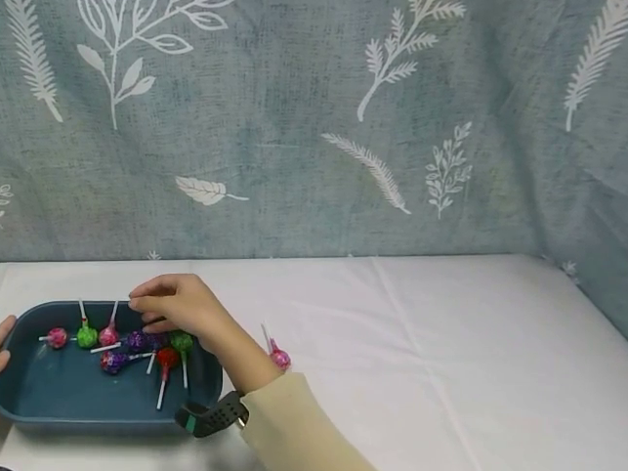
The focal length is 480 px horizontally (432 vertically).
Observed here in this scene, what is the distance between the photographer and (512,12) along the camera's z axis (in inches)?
20.65

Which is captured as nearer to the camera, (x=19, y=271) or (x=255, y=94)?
(x=255, y=94)

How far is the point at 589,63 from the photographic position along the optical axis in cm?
58.6

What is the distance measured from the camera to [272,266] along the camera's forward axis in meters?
0.748

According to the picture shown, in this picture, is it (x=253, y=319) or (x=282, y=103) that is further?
(x=253, y=319)

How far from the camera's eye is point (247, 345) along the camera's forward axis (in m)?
0.447

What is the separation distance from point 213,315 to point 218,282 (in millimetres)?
243

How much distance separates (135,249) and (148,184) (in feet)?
0.469

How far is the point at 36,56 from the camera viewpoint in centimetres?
44.4

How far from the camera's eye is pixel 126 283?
2.229ft

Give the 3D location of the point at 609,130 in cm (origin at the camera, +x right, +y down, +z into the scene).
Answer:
(32.0, -13.4, 64.4)

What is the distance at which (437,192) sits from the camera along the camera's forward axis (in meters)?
0.722

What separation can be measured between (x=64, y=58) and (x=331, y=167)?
1.193 feet

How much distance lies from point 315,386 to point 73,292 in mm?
355

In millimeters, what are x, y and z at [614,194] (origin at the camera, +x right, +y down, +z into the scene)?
(340, -57, 682)

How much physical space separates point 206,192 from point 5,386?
0.358 m

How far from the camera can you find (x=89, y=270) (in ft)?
2.249

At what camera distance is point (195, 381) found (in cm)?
56.7

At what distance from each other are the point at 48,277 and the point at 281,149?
0.403m

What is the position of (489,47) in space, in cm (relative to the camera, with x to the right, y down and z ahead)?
(18.3, -22.7, 57.6)

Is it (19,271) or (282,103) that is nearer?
(282,103)
